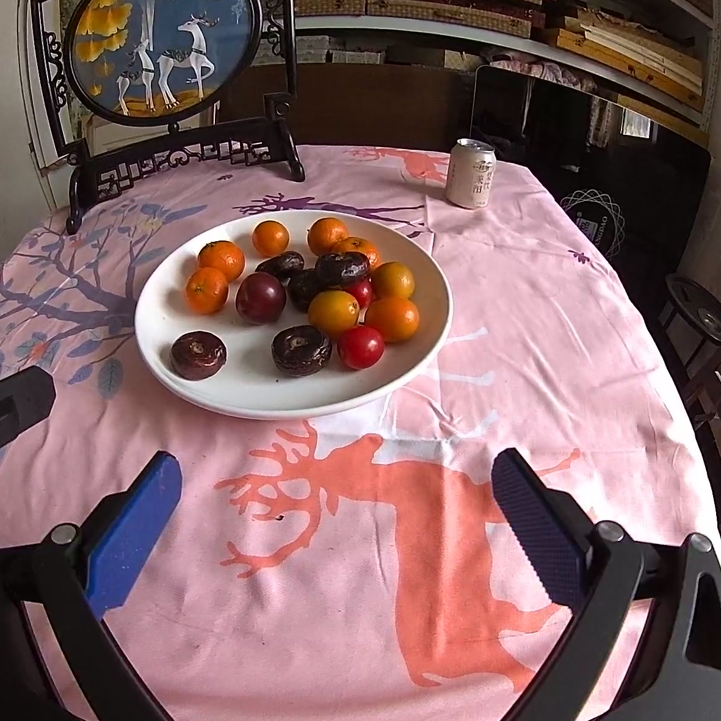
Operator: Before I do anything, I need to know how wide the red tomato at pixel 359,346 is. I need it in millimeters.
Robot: 32 mm.
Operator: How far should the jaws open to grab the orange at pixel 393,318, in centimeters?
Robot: 3.9 cm.
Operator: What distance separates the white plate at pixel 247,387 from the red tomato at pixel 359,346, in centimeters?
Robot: 8.3 cm.
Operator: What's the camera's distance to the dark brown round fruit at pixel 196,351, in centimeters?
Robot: 24.9 cm.
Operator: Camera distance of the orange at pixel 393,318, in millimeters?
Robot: 265 mm.
